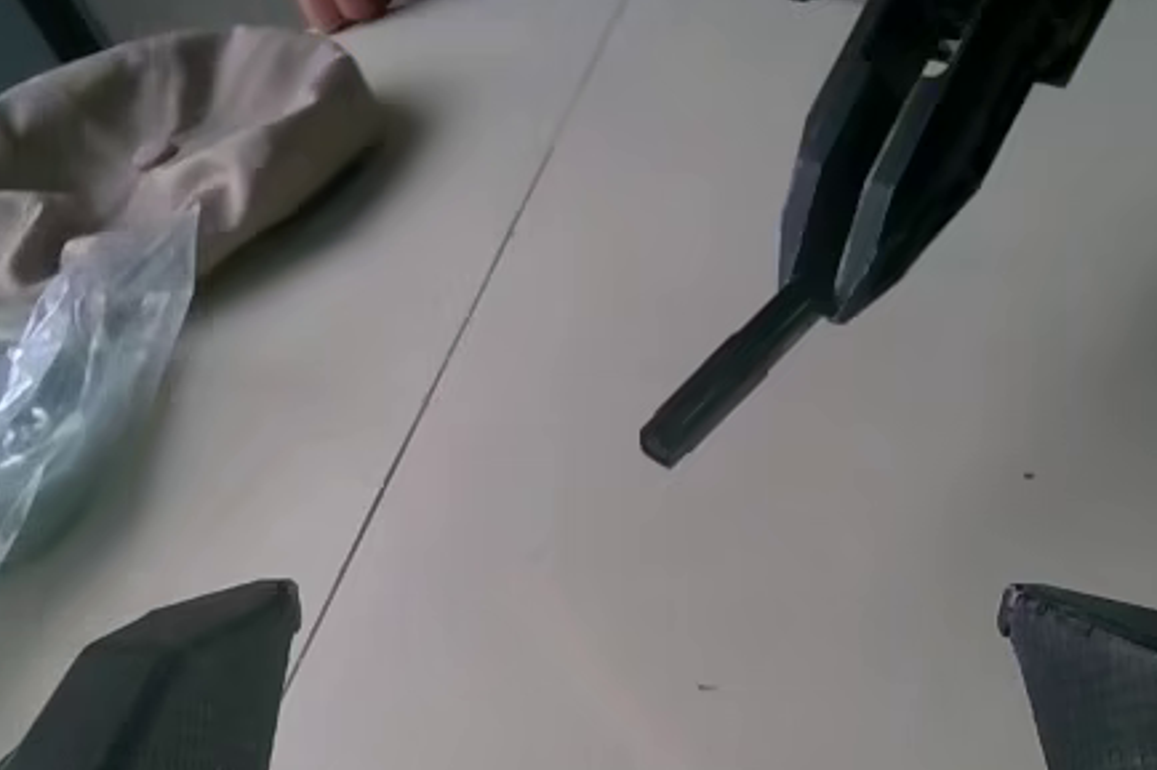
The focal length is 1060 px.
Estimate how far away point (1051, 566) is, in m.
0.215
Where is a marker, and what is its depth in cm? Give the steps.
Position in the image: (729, 387)
Edges: (648, 456), (810, 294)
Apparent size = √((810 − 648)² + (456 − 294)²) = 229 px
Physical size ≈ 4.5 cm
Depth = focal length × physical size ÷ apparent size = 1060 × 4.5 ÷ 229 = 20.8 cm
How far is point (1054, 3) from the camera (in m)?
0.198
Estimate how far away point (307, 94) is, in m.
0.443
